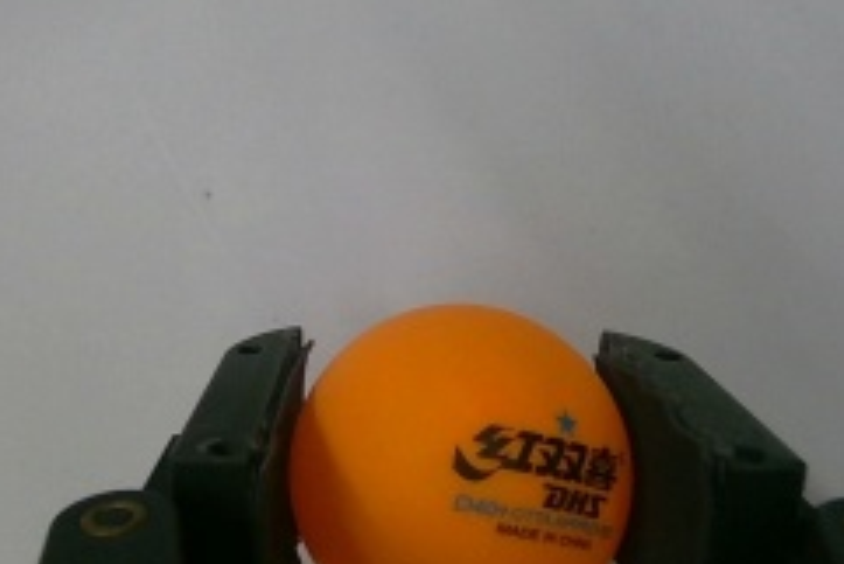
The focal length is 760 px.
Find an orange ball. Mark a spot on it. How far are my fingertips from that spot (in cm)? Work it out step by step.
Where the fingertips would meet: at (433, 377), depth ≈ 11.2 cm
Orange ball: at (460, 471), depth ≈ 6.4 cm
Forward = object depth - fingertip depth = 6.4 - 11.2 = -4.8 cm
Right of the fingertips ≈ -0.2 cm
Down from the fingertips ≈ 0.5 cm
Total distance = sqrt(forward^2 + right^2 + down^2) = sqrt((-4.8)^2 + (-0.2)^2 + 0.5^2) = 4.8 cm
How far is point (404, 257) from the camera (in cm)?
13.9
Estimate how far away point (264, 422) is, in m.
0.07
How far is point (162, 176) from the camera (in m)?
0.15
